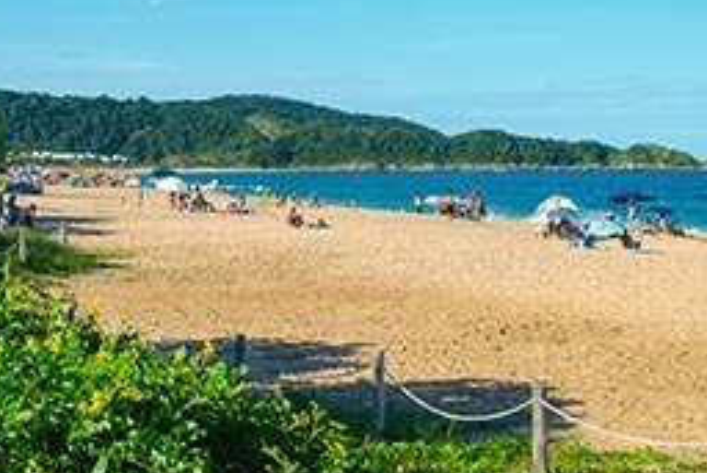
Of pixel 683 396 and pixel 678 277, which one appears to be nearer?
pixel 683 396

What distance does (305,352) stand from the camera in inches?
735

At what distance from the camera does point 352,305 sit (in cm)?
2504

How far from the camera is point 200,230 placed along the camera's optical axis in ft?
161

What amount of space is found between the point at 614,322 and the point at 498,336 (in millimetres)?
3712

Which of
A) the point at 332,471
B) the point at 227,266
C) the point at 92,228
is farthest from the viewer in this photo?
the point at 92,228

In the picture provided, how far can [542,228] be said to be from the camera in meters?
58.2

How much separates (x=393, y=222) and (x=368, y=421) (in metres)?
49.6

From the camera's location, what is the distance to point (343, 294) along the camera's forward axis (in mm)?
27207

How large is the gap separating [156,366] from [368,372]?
45.4ft

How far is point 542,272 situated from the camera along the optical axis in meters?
34.6

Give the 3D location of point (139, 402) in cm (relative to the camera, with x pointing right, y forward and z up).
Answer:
(-52, 293, -40)

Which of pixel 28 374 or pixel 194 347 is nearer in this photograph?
pixel 28 374

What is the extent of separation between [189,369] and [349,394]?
12103 mm

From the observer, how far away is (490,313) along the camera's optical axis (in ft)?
79.8

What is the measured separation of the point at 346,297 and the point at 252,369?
9.95 metres

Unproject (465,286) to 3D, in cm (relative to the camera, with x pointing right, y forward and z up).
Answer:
(272, 2989, -120)

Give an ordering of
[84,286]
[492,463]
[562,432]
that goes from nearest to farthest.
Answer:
[492,463] < [562,432] < [84,286]

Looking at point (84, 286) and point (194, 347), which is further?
point (84, 286)

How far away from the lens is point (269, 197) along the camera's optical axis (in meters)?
76.4

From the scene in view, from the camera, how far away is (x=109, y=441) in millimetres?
2805

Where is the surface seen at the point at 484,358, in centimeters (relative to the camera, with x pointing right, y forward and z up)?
(199, 1876, -184)

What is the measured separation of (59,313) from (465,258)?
3553 cm
